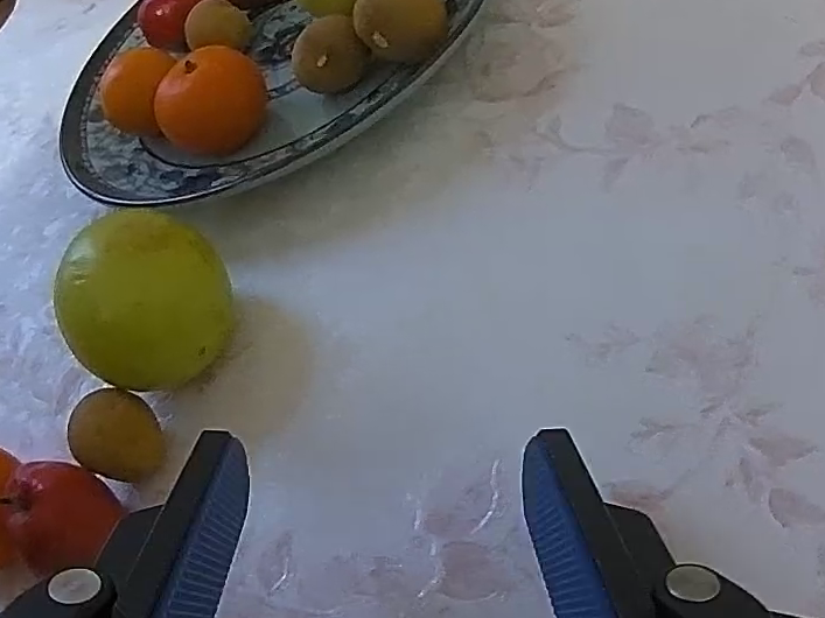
| the kiwi at (326, 56) width, estimated | 2 cm |
| measured depth of the kiwi at (326, 56) | 21 cm |
